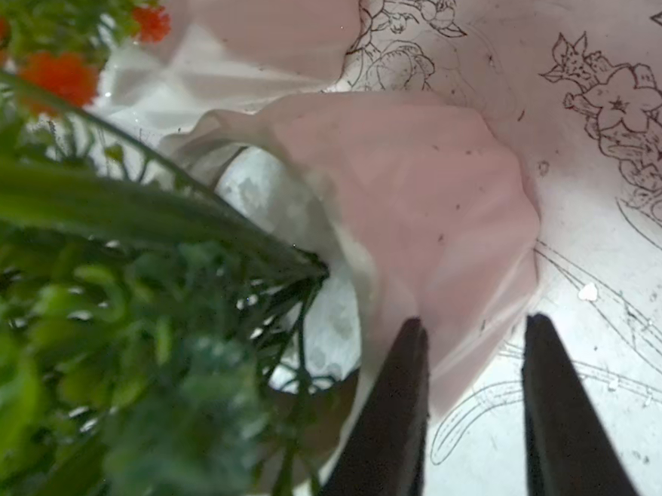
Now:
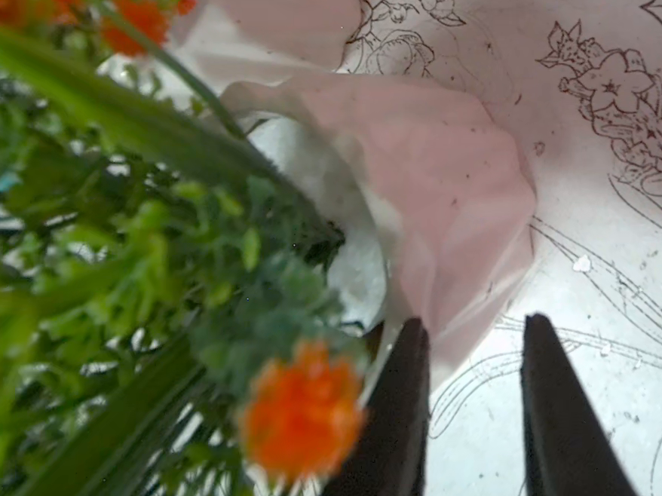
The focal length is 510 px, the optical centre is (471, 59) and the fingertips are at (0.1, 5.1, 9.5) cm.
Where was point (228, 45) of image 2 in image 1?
[215, 64]
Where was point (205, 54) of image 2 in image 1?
[191, 74]
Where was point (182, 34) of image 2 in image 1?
[166, 55]
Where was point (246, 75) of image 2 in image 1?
[235, 94]
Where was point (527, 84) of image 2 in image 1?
[530, 99]
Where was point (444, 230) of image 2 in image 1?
[428, 269]
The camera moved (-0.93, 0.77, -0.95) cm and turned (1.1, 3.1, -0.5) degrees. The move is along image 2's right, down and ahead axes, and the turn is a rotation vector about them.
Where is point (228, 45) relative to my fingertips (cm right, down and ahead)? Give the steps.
Match in image 1: (215, 64)
Lens distortion: small
Corrected for the turn = (215, 64) rotated by (-1.1, -3.1, 0.5) degrees = (179, 72)
Shift in x = 179 − 228 = -49 px
Pixels from centre = 179 − 471 = -292 px
Depth = (focal length × move right − pixels from centre × move ahead) ÷ shift = (510 × (-0.93) − (-292) × (-0.95)) ÷ (-49) = (-474.3 − 277.4) ÷ (-49) = -751.7 ÷ (-49) = 15.3 cm
Right of the camera = (x − centre x) × depth ÷ focal length = (228 − 471) × 15.3 ÷ 510 = -7.3 cm
Down from the camera = (y − centre y) × depth ÷ focal length = (45 − 59) × 15.3 ÷ 510 = -0.4 cm
From the fingertips = (right, down, depth) − fingertips = (-7.3, -0.4, 15.3) − (0.1, 5.1, 9.5) = (-7.4, -5.5, 5.8) cm
Is that point where the fingertips would close? no
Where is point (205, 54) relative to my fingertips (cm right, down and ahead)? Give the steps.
Match in image 1: (191, 74)
Lens distortion: small
Corrected for the turn = (191, 74) rotated by (-1.1, -3.1, 0.5) degrees = (154, 82)
Shift in x = 154 − 205 = -51 px
Pixels from centre = 154 − 471 = -317 px
Depth = (focal length × move right − pixels from centre × move ahead) ÷ shift = (510 × (-0.93) − (-317) × (-0.95)) ÷ (-51) = (-474.3 − 301.15) ÷ (-51) = -775.45 ÷ (-51) = 15.2 cm
Right of the camera = (x − centre x) × depth ÷ focal length = (205 − 471) × 15.2 ÷ 510 = -7.9 cm
Down from the camera = (y − centre y) × depth ÷ focal length = (54 − 59) × 15.2 ÷ 510 = -0.1 cm
From the fingertips = (right, down, depth) − fingertips = (-7.9, -0.1, 15.2) − (0.1, 5.1, 9.5) = (-8.0, -5.2, 5.7) cm
Is that point where the fingertips would close? no
